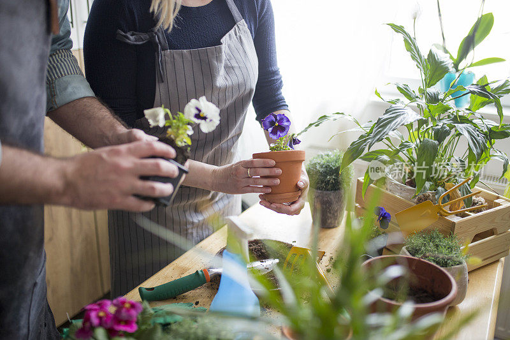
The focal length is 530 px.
The terracotta pot near [418, 281] sits 104 centimetres from the camera.
The distance from the blue spray bottle near [236, 275] to the spot at [34, 171] is 43 centimetres.
In camera coordinates, the blue spray bottle has a depth of 105 centimetres.
The black plastic pot near [167, 180] appears at a camera distance of 92 centimetres.
The z-distance from the camera to the spot at [3, 218] is 105 centimetres.
In the real scene, the terracotta pot near [418, 281] and the black plastic pot near [167, 180] are separated by 53 centimetres, point to point.
The spot at [34, 171] and the spot at [37, 230] differ in depth, and the closer of them is the spot at [34, 171].
The spot at [425, 272] appears at a camera distance of 104 centimetres.
